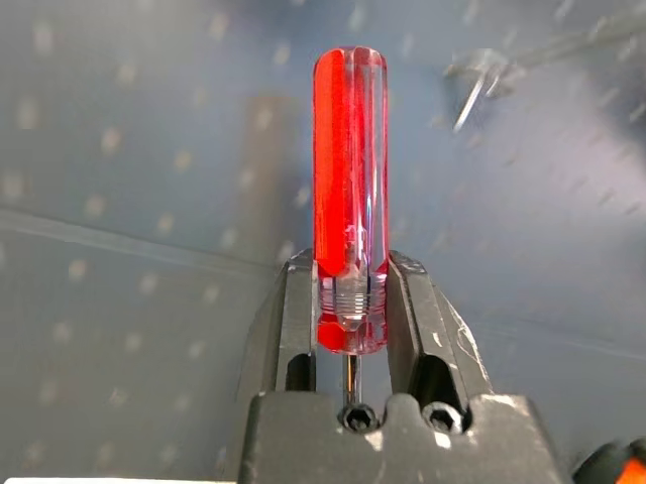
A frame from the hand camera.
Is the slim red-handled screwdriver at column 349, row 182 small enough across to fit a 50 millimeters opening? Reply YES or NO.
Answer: YES
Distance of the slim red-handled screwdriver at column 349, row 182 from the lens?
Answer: 0.112 meters
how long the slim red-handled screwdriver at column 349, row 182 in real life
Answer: 0.087 meters
